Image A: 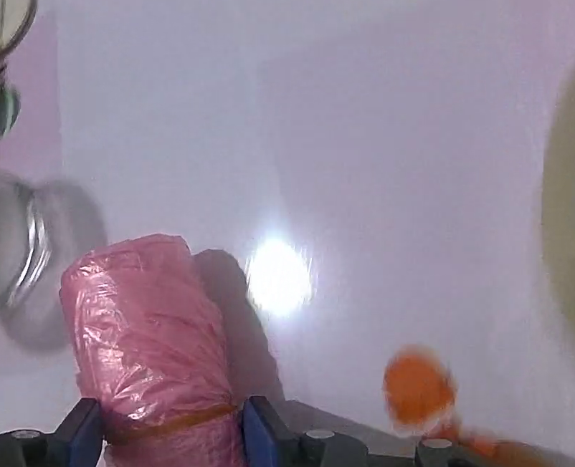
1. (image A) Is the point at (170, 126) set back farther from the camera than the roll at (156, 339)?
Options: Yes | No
Yes
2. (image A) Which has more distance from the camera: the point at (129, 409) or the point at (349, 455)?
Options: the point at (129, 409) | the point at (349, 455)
the point at (129, 409)
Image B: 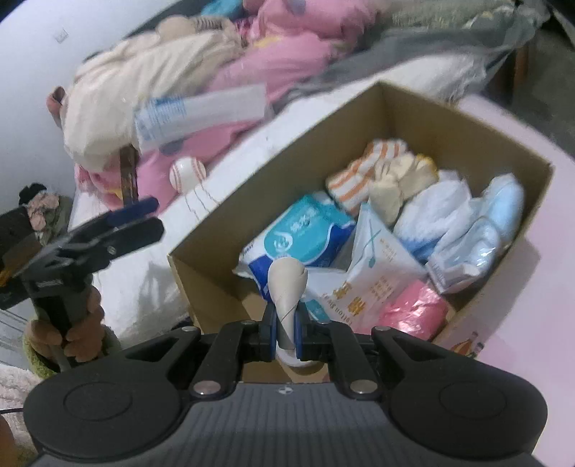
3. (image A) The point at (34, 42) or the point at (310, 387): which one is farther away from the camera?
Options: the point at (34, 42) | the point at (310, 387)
the point at (34, 42)
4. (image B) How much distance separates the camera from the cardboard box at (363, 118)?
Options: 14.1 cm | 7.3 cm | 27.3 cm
27.3 cm
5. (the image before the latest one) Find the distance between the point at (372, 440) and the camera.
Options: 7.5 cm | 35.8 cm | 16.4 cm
16.4 cm
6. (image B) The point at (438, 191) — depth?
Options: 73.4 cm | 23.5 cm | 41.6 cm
23.5 cm
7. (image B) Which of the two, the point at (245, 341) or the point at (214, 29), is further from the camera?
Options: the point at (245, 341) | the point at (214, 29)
the point at (214, 29)
